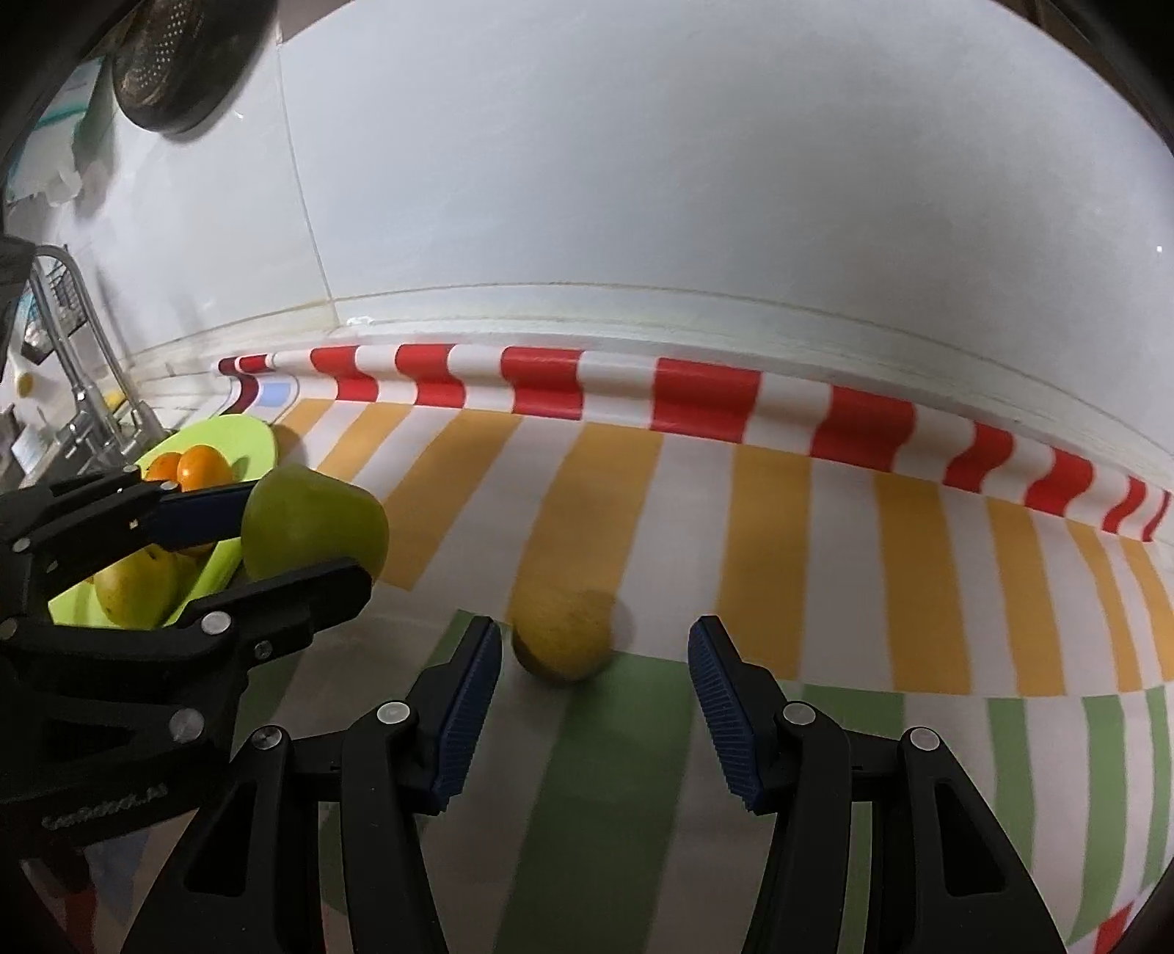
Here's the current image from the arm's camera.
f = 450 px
<question>Should the lime-green plate at (246, 442) go down or up in the frame in order to reach the small yellow fruit at (560, 630)?</question>
<answer>down</answer>
<question>Horizontally in the photo, is the path from the lime-green plate at (246, 442) to the small yellow fruit at (560, 630) to the right or to the left?</question>
<answer>right</answer>
<question>to bring the lime-green plate at (246, 442) to the small yellow fruit at (560, 630), closer to camera or farther from camera?</question>
<answer>closer</answer>
<question>quick one: does the big green fruit at (303, 518) move right or left to get to the small yellow fruit at (560, 630)?</question>
<answer>right</answer>
<question>Looking at the big green fruit at (303, 518), would the lime-green plate at (246, 442) have to come closer to the camera or go farther from it to end up there?</question>
<answer>closer</answer>
<question>Would the small yellow fruit at (560, 630) be narrow enough to fit between fingers spread 5 cm apart?</question>
<answer>Yes</answer>
